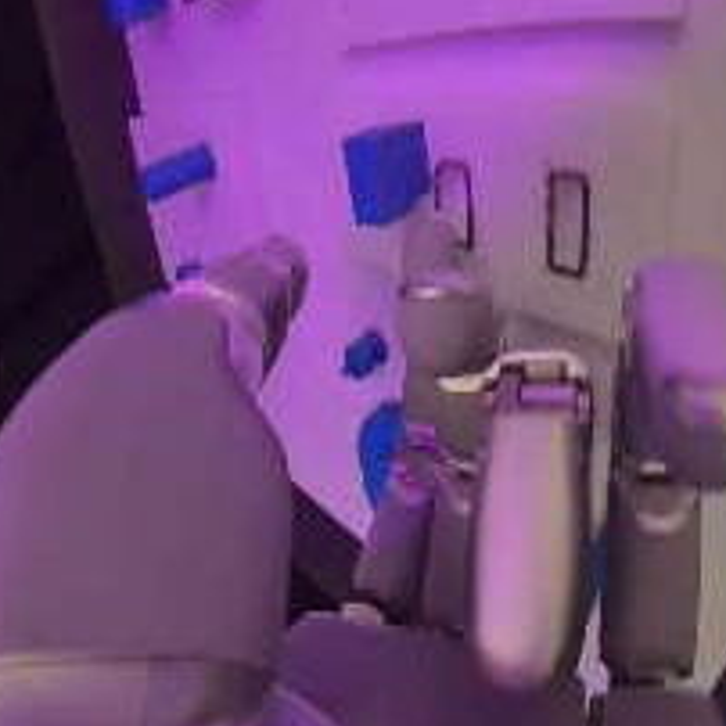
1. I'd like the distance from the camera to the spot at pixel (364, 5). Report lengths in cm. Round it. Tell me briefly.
The depth of the spot at pixel (364, 5) is 14 cm.
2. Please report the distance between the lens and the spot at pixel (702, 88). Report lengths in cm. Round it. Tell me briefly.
In camera coordinates, the spot at pixel (702, 88) has a depth of 9 cm.
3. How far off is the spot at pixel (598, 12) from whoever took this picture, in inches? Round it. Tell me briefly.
The depth of the spot at pixel (598, 12) is 4 in.
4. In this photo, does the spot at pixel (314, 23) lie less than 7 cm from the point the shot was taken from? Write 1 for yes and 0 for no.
0
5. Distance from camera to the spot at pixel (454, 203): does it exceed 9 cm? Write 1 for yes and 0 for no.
1
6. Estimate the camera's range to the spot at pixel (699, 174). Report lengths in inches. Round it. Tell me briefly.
Along the camera's viewing axis, the spot at pixel (699, 174) is 4 in out.
